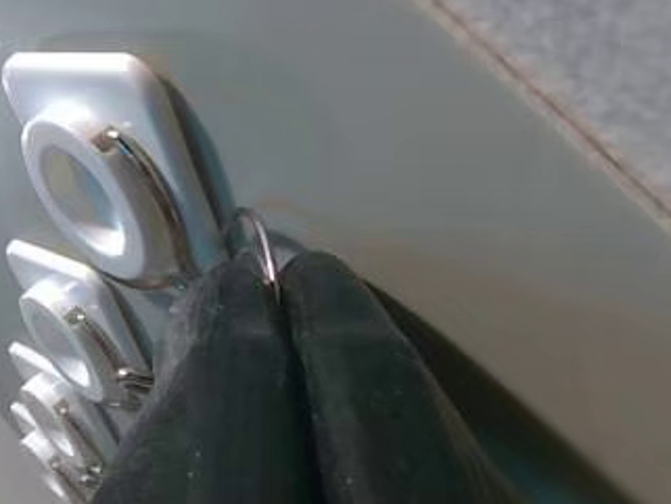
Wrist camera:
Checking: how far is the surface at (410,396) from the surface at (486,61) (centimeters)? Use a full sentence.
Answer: The vector from the surface at (410,396) to the surface at (486,61) has a length of 3.1 cm.
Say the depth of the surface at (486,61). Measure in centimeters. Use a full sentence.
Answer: In camera coordinates, the surface at (486,61) has a depth of 7.8 cm.
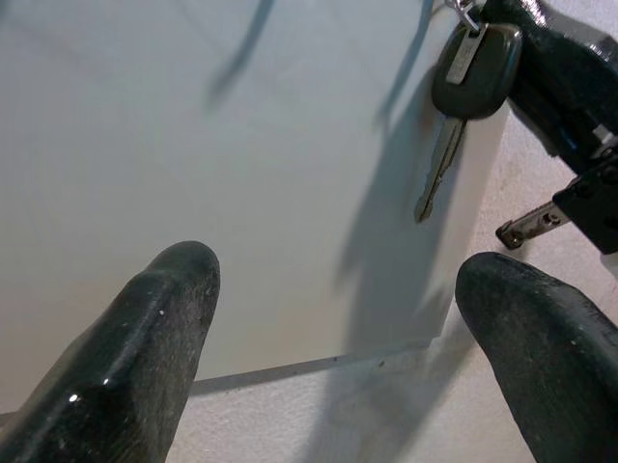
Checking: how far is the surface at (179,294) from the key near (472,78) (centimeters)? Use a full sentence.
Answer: The vector from the surface at (179,294) to the key near (472,78) has a length of 13.6 cm.
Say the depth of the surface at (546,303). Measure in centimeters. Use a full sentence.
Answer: In camera coordinates, the surface at (546,303) has a depth of 7.2 cm.
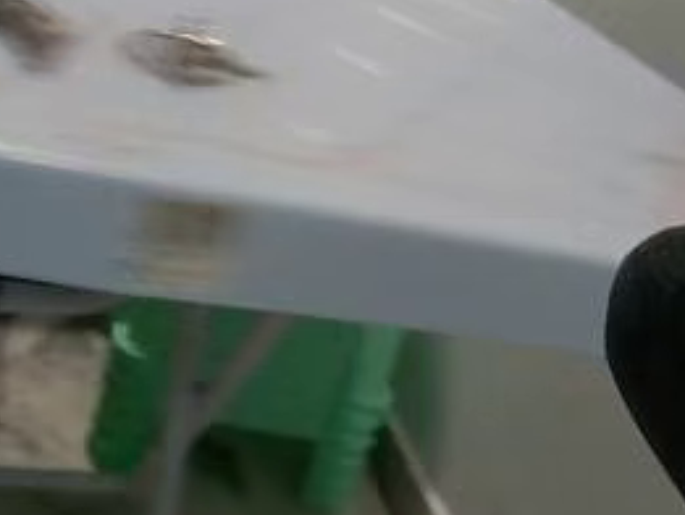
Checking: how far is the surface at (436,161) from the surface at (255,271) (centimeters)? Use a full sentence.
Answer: The vector from the surface at (436,161) to the surface at (255,271) has a length of 10.9 cm.
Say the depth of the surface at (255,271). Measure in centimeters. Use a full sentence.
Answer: In camera coordinates, the surface at (255,271) has a depth of 34.3 cm.
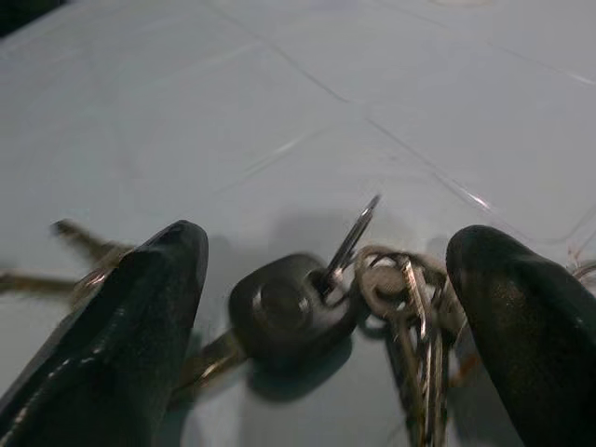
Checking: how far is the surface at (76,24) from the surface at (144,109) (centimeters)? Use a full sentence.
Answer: The vector from the surface at (76,24) to the surface at (144,109) has a length of 17.9 cm.
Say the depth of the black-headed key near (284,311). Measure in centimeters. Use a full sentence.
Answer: In camera coordinates, the black-headed key near (284,311) has a depth of 9.4 cm.
